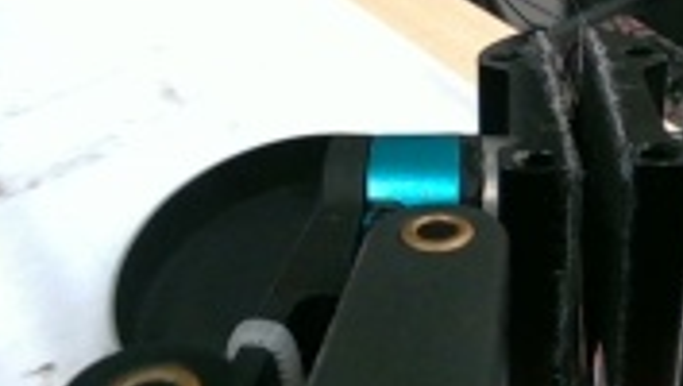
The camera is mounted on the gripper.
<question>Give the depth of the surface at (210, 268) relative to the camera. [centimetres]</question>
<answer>38.5 centimetres</answer>
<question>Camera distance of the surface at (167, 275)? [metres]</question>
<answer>0.381 metres</answer>
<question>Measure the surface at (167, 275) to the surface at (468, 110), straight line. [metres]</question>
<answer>0.173 metres</answer>
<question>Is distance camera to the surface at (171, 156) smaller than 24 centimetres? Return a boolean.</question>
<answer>false</answer>
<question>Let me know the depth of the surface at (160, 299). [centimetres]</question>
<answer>37.4 centimetres</answer>
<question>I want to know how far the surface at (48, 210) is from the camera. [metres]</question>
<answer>0.428 metres</answer>
